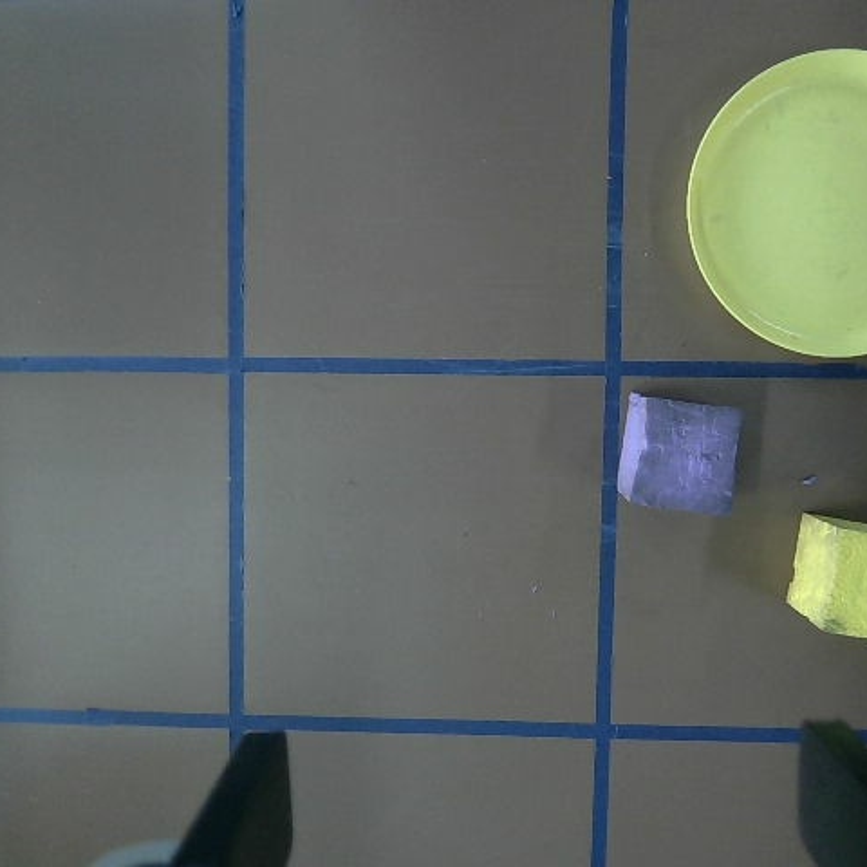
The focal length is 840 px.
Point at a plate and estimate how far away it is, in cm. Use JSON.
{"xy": [842, 185], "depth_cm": 52.2}
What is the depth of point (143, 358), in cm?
54.7
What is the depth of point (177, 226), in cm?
53.9
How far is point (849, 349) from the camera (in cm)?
51.7
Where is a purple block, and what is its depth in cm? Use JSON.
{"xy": [678, 456], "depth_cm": 48.1}
